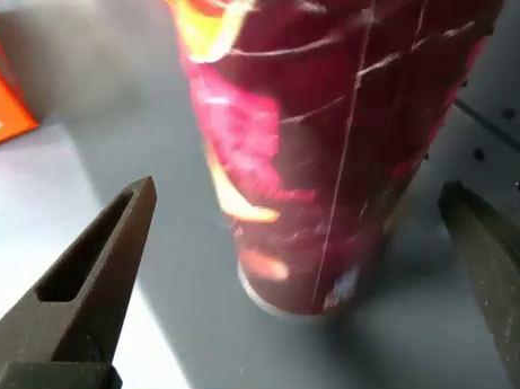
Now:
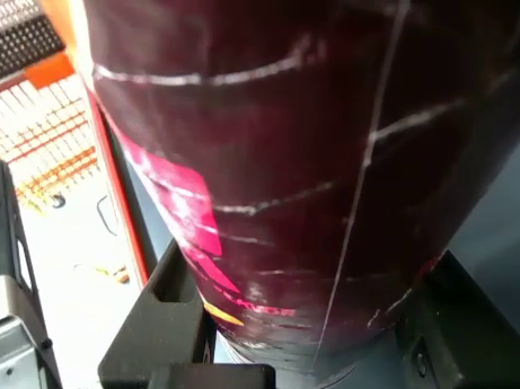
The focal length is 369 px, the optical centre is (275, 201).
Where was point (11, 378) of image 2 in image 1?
out of view
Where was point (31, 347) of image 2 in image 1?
out of view
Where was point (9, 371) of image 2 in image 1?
out of view
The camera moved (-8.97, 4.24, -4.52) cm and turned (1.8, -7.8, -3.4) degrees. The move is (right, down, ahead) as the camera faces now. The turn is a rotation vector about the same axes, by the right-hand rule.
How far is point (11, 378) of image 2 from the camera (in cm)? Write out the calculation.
In image 1: out of view, so can't triangulate
Depth ≈ 35.1 cm
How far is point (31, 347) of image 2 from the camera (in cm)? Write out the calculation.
In image 1: out of view, so can't triangulate
Depth ≈ 36.0 cm
